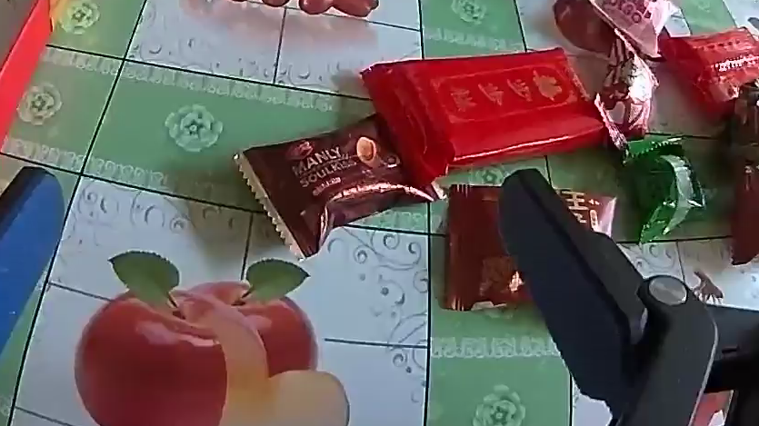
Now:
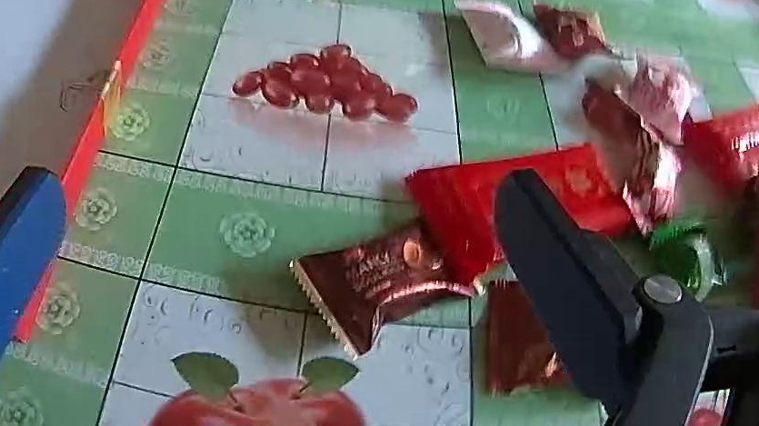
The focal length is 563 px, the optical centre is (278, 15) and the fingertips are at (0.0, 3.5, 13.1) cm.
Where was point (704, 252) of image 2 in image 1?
[682, 172]
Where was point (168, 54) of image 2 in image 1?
out of view
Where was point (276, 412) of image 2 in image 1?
[219, 320]
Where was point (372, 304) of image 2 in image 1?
[320, 201]
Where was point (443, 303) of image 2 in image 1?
[400, 207]
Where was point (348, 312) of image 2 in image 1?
[295, 210]
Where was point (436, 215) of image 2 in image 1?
[394, 113]
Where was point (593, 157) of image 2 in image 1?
[563, 63]
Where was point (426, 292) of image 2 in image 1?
[380, 191]
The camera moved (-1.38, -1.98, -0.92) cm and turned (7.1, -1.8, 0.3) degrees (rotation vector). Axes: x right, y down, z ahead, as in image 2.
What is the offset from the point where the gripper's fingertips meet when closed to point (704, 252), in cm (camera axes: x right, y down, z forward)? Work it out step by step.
Same point in image 1: (682, 172)
Lens distortion: too large to triangulate
Depth by eye ≈ 18.9 cm
Right of the camera ≈ 20.0 cm
Down from the camera ≈ 11.1 cm
From the fingertips = (right, down, depth) - fingertips = (20.0, 11.1, 18.9) - (0.0, 3.5, 13.1) = (20.0, 7.6, 5.8) cm
Between the fingers? no
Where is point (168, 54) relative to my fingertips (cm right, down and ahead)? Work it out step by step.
Same point in image 1: out of view, so can't triangulate
Depth by eye ≈ 30.7 cm
Right of the camera = (x - centre x) × depth / focal length = (168 - 278) × 30.7 / 563 = -6.0 cm
Down from the camera = (y - centre y) × depth / focal length = (54 - 15) × 30.7 / 563 = 2.1 cm
From the fingertips = (right, down, depth) - fingertips = (-6.0, 2.1, 30.7) - (0.0, 3.5, 13.1) = (-6.0, -1.4, 17.6) cm
Between the fingers? no
